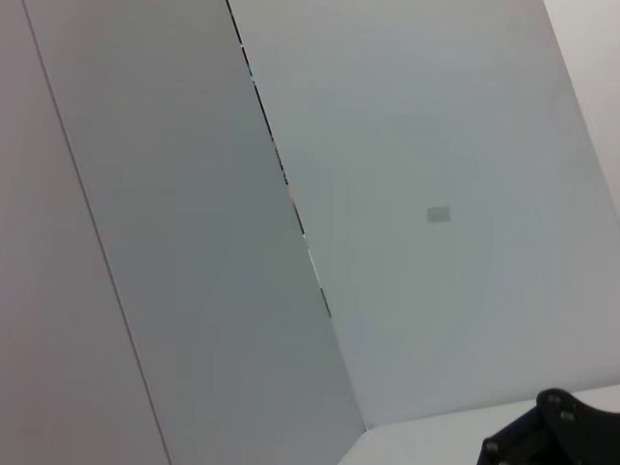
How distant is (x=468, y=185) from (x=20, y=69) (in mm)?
557

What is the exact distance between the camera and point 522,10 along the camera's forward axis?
80.6 centimetres

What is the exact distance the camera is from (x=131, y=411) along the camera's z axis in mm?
550

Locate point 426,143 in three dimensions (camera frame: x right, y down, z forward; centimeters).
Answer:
(15.9, -12.3, 86.7)

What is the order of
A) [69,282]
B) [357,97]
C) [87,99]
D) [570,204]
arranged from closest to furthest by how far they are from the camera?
[69,282], [87,99], [570,204], [357,97]

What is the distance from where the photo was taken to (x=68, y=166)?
1.909 ft

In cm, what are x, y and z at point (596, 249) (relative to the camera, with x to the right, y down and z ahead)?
(35.7, 2.1, 79.7)

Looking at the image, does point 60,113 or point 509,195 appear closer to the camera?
point 60,113

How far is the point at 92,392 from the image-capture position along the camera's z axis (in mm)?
521

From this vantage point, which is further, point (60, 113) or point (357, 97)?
point (357, 97)

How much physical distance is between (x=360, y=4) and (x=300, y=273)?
0.389 meters

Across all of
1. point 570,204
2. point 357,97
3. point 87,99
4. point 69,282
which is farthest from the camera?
point 357,97

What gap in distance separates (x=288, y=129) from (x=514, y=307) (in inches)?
16.04

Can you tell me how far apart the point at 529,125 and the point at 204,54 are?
0.441 meters

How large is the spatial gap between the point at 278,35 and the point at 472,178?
357 millimetres

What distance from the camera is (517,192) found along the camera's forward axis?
82.7cm

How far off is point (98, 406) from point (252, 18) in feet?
2.113

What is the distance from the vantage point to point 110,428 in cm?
52.5

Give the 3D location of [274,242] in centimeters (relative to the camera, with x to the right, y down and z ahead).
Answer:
(-4.9, 1.4, 87.0)

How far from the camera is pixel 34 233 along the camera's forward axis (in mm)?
524

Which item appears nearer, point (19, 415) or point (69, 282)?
point (19, 415)

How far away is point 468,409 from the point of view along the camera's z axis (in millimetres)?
876

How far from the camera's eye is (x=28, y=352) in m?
0.482
